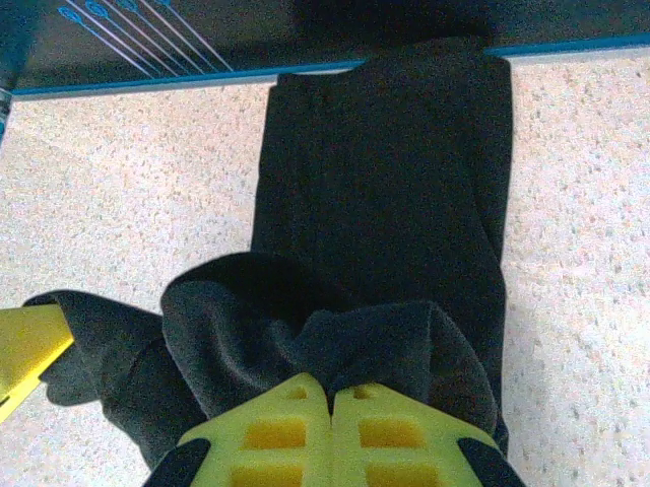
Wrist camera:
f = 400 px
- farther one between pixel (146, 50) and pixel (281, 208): Pixel (146, 50)
